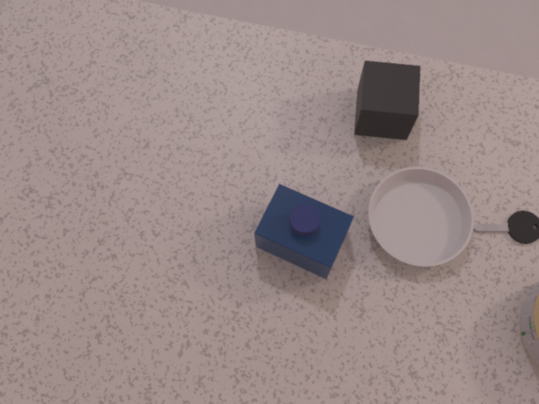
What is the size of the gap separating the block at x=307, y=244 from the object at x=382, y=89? 80 millimetres
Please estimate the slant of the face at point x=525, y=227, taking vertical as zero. 90°
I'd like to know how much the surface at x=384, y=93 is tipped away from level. 0°
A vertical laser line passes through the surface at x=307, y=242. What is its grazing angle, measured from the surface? 90°
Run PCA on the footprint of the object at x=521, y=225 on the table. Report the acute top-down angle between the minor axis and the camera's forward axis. 18°
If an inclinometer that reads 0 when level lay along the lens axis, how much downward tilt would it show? 70°
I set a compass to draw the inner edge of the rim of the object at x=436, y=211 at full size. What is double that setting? 78 millimetres
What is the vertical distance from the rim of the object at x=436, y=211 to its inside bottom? 12 millimetres
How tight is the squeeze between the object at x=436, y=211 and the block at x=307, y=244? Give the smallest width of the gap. 15 millimetres
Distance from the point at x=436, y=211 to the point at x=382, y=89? 106 millimetres
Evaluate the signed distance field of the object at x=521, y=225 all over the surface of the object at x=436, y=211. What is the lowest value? 6 millimetres
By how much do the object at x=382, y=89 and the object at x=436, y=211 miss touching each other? 30 millimetres
